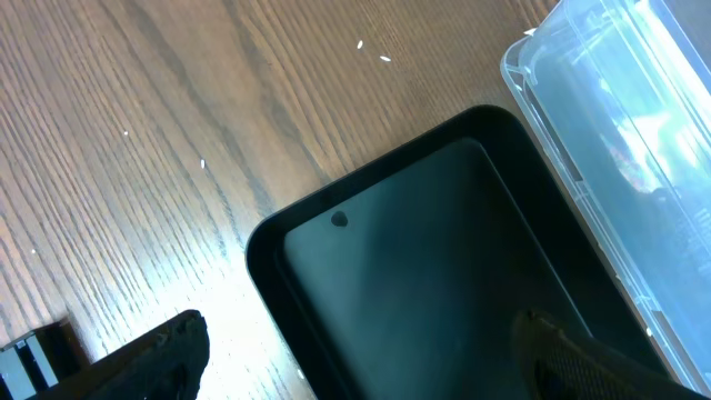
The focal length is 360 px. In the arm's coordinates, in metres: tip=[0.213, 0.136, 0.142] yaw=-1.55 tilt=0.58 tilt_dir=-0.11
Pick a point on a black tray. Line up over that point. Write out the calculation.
Black tray: pixel (422, 245)
Going straight down, the gripper lands at: (337, 276)
Error right in the image ≈ 0.059 m
Error up in the image ≈ 0.022 m
Image right, in the arm's axes = (cos(yaw), sin(yaw)) = (cos(-1.55), sin(-1.55)) = (0.021, -1.000)
Image up, in the arm's axes = (-sin(yaw), cos(yaw)) = (1.000, 0.021)
Move = error right × image right + error up × image up = 0.059 × (0.021, -1.000) + 0.022 × (1.000, 0.021) = (0.023, -0.059) m
New position = tip + move = (0.213, 0.136) + (0.023, -0.059) = (0.236, 0.077) m
Distance to move = √(0.023² + (-0.059)²) = 0.063 m
Lined up before moving (within 0.02 m)? 0.063 ≥ 0.02, so no
